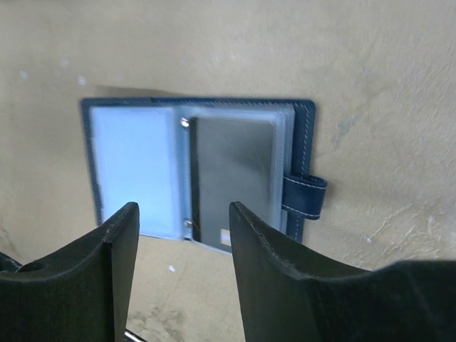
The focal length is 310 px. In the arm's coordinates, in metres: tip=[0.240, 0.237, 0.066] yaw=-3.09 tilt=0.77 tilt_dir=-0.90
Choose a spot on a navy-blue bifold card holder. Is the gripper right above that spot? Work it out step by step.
Navy-blue bifold card holder: at (188, 154)
Where the gripper would land: (220, 183)
Gap right in the image ≈ -0.023 m
Gap up in the image ≈ 0.013 m
Image right, in the arm's axes = (cos(yaw), sin(yaw)) = (cos(-3.09), sin(-3.09)) = (-0.999, -0.052)
Image up, in the arm's axes = (-sin(yaw), cos(yaw)) = (0.052, -0.999)
Move = gap right * image right + gap up * image up = -0.023 * (-0.999, -0.052) + 0.013 * (0.052, -0.999) = (0.024, -0.012) m
Goal = tip + move = (0.240, 0.237) + (0.024, -0.012) = (0.264, 0.225) m
Length of the move = sqrt(0.024^2 + (-0.012)^2) = 0.027 m
Lined up (within 0.02 m)? 0.027 >= 0.02, so no
